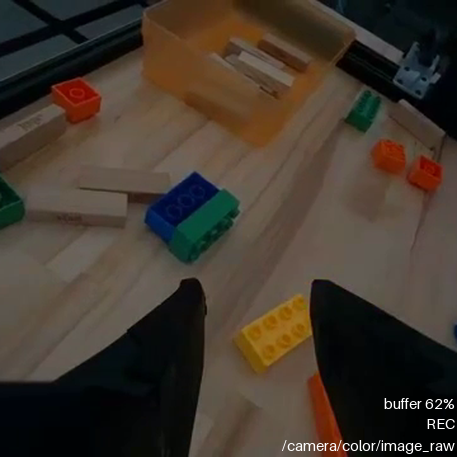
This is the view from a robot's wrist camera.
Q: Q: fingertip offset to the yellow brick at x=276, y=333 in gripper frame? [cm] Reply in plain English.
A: Roughly 2.7 centimetres right, 11.7 centimetres down and 16.2 centimetres forward.
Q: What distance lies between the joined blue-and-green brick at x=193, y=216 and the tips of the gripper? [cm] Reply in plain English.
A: Something like 22.1 centimetres.
